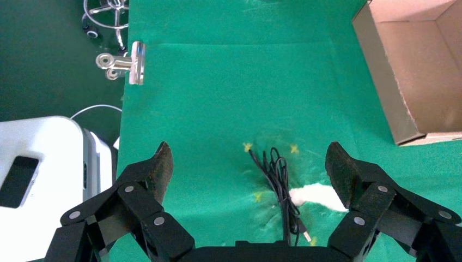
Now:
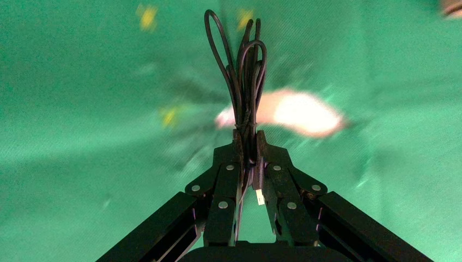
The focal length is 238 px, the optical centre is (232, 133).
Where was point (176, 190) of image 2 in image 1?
[261, 239]
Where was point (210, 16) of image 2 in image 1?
[277, 146]
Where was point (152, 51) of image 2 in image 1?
[250, 163]
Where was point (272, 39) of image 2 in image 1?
[308, 157]
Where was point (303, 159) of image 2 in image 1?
[333, 224]
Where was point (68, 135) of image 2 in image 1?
[208, 204]
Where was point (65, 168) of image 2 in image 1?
[204, 222]
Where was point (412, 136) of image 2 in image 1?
hidden
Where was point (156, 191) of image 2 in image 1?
[250, 239]
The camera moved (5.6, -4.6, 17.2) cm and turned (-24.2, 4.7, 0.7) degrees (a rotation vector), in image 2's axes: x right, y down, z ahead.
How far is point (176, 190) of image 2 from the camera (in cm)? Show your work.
Same point in image 1: (261, 239)
Lens distortion: small
Without the rotation = (261, 239) rotated by (24.2, -4.7, -0.7) degrees = (240, 132)
Shift in x = 240 - 176 = 64 px
Pixels from centre = 240 - 232 = 8 px
Depth = (focal length * move right - pixels from centre * move ahead) / shift = (238 * 5.6 - 8 * 17.2) / 64 = (1332.8 - 137.6) / 64 = 1195.2 / 64 = 18.7 cm
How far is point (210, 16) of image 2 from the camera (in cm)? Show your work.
Same point in image 1: (277, 146)
Lens distortion: small
Without the rotation = (277, 146) rotated by (24.2, -4.7, -0.7) degrees = (259, 41)
Shift in x = 259 - 210 = 49 px
Pixels from centre = 259 - 232 = 27 px
Depth = (focal length * move right - pixels from centre * move ahead) / shift = (238 * 5.6 - 27 * 17.2) / 49 = (1332.8 - 464.4) / 49 = 868.4 / 49 = 17.7 cm
